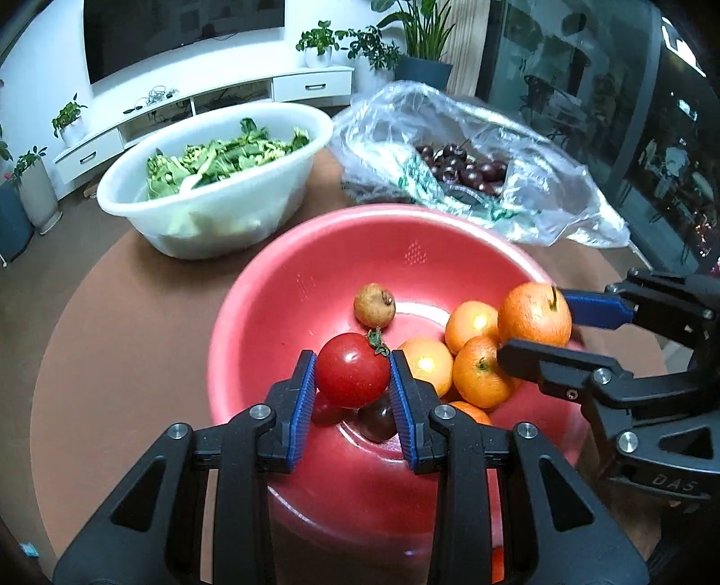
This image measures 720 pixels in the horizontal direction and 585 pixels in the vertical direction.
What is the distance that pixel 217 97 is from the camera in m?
1.375

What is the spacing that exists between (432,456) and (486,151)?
0.351 m

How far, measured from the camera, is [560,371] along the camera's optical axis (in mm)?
89

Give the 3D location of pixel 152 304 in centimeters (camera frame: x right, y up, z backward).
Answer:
(-18.0, -1.3, -20.4)

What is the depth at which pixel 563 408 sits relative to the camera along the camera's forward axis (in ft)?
0.370

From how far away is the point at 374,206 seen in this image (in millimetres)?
191

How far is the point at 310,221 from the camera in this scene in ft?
0.584

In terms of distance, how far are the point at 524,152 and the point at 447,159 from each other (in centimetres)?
9.9

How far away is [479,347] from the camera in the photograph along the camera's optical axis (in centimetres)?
13.8

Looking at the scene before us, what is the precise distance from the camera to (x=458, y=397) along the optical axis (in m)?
0.155

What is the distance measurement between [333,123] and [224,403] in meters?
0.264

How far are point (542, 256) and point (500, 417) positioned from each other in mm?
216

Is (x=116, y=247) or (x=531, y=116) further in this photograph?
(x=531, y=116)

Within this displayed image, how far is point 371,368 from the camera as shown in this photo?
0.110 metres

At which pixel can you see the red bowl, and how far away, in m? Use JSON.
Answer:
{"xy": [279, 288], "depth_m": 0.159}

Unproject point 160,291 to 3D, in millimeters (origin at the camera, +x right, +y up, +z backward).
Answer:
(-177, -1, -214)

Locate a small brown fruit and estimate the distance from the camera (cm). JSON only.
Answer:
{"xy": [374, 305], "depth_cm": 18.3}

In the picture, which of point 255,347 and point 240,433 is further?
point 255,347

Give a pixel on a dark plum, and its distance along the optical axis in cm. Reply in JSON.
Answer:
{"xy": [376, 420], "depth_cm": 13.7}

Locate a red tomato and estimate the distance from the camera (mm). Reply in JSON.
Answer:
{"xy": [352, 369], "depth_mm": 109}
